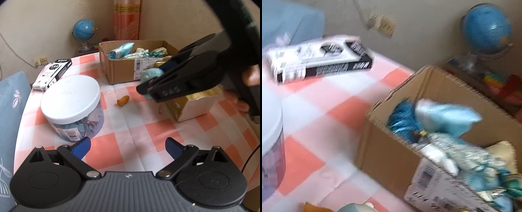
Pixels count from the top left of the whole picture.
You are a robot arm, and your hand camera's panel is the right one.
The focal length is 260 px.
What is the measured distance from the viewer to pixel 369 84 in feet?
1.237

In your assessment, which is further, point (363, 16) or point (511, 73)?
point (363, 16)

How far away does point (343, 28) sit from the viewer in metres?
1.460

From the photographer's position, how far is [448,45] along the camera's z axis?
1190 millimetres

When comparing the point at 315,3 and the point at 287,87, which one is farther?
the point at 315,3

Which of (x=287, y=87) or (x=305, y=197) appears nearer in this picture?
(x=305, y=197)

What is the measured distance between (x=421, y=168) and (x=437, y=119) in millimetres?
55

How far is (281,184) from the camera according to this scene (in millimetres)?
211

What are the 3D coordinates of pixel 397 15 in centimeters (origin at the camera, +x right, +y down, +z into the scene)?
(3.5, -46.4, 126.0)

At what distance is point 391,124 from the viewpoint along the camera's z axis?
10.04 inches

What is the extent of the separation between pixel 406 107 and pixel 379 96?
0.105 meters

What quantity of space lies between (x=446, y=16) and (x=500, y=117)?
3.172 ft

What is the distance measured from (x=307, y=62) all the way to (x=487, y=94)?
29.49 inches

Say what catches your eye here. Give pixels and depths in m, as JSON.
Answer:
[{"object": "cardboard box", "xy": [386, 155], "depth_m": 0.213}]

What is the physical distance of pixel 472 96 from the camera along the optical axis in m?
0.293

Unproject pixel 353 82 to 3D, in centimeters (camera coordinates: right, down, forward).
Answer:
(-5.6, -3.5, 37.2)

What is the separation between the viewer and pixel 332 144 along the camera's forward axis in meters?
0.266

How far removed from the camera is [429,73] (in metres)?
0.311
